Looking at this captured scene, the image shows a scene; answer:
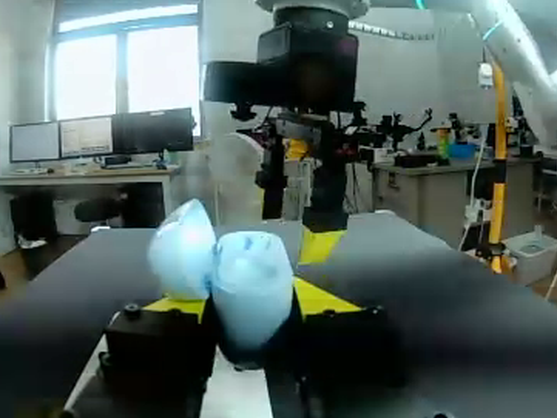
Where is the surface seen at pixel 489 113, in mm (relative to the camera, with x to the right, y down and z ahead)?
(2213, -879, 2736)

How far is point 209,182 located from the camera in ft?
8.82

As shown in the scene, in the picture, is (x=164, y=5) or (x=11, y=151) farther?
(x=164, y=5)

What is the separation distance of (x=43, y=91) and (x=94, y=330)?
3103mm

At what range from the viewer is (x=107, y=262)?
0.49 metres

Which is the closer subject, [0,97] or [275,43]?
[275,43]

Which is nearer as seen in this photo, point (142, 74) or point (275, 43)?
point (275, 43)

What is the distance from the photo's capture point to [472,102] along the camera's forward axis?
273.6 centimetres

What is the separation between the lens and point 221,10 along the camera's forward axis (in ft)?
8.12

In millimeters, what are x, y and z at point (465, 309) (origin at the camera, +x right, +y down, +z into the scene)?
(213, 122, 316)

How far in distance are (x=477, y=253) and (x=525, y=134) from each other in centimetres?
131.4

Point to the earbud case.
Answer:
(224, 278)

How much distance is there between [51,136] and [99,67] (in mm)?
844

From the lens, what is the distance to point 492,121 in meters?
2.74

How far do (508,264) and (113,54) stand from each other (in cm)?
324.7

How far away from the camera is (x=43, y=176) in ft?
6.08

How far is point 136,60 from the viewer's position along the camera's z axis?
254.2 cm

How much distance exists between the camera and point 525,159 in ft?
5.25
